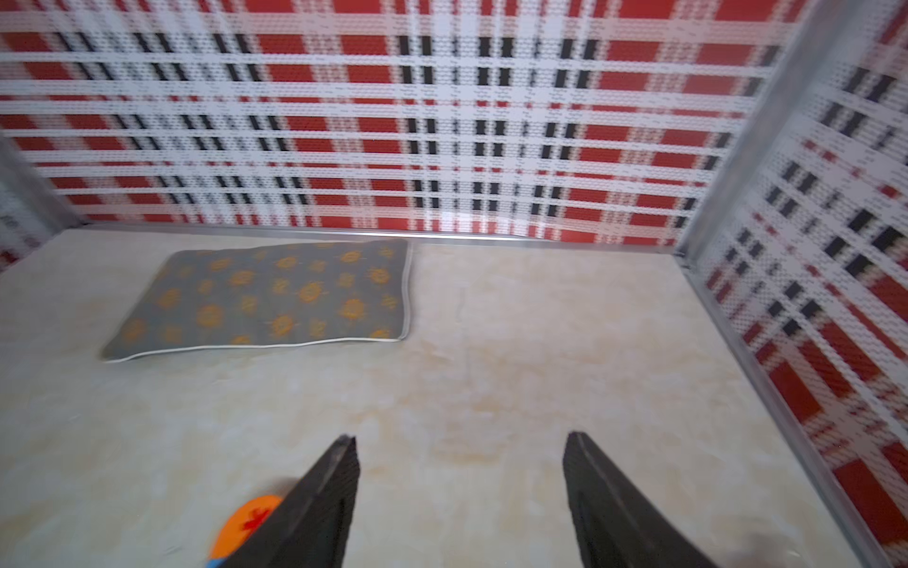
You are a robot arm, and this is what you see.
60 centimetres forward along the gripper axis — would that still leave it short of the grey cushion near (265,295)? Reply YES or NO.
NO.
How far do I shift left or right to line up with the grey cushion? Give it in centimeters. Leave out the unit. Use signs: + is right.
-25.1
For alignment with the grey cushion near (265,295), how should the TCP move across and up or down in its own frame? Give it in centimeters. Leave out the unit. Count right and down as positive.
[-25.1, 11.2]
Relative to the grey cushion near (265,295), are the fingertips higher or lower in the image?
Lower.
